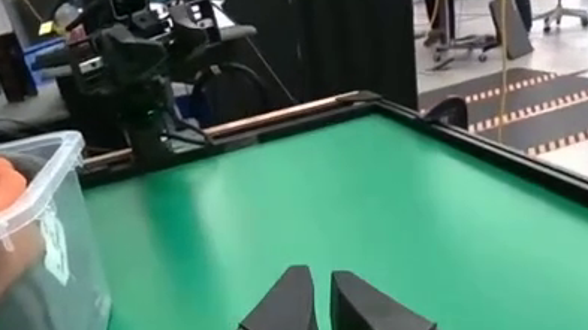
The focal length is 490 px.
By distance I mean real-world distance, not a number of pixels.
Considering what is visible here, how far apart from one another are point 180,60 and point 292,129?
0.261 m

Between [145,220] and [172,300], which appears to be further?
[145,220]

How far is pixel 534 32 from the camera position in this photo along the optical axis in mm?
5394

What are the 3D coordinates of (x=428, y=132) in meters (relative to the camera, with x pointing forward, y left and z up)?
(0.678, -0.183, 0.043)

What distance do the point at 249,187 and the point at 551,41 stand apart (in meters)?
5.230

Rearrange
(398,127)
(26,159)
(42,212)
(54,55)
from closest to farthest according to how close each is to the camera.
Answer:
(42,212) → (26,159) → (398,127) → (54,55)

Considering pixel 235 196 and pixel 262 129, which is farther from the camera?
pixel 262 129

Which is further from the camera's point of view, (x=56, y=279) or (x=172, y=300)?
(x=172, y=300)

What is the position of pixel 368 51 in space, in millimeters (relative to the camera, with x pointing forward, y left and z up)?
(2267, -335, 509)

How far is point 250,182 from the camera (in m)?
0.622

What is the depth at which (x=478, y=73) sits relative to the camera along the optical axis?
14.406 feet

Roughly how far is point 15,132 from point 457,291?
3.154 feet

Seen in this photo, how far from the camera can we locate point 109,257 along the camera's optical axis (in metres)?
0.488

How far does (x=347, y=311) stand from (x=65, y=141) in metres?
0.332

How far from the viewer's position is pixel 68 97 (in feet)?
3.308

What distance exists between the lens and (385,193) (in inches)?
20.70

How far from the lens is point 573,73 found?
390.0cm

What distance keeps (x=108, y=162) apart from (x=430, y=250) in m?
0.555

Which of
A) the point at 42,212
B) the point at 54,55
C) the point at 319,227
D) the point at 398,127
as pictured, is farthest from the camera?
the point at 54,55

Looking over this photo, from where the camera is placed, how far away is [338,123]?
0.803 metres

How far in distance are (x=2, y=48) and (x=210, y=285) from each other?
1.223 meters

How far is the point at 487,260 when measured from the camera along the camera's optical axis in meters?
0.379

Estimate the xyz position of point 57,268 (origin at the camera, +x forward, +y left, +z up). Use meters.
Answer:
(0.287, 0.145, -0.063)
